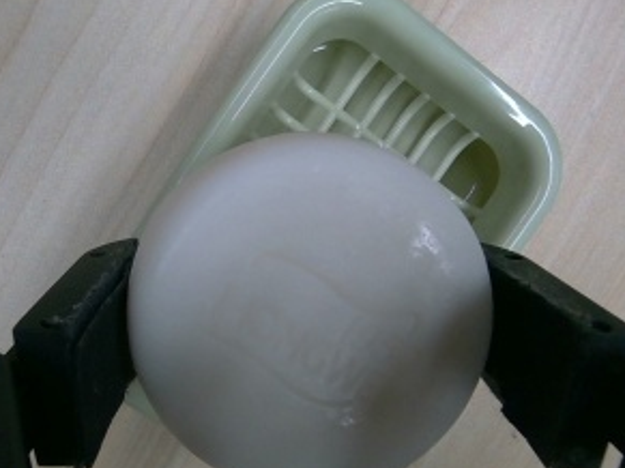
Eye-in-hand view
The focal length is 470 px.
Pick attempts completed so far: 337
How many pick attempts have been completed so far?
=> So far, 337 pick attempts have been completed.
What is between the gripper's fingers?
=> A round, whitish bar that looks like soap
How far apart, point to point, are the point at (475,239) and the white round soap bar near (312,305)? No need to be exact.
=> around 3cm
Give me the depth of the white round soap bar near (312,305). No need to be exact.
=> around 7cm
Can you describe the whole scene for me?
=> A smooth, round, whitish object with a faint raised or pressed mark fills much of the view, between two black gripper fingers. Behind it is a pale green plastic dish with a slatted bottom. The dish sits on a light wood-grain surface.
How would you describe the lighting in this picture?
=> Rather dim, with a few bright highlights
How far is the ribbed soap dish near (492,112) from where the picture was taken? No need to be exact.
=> around 13cm
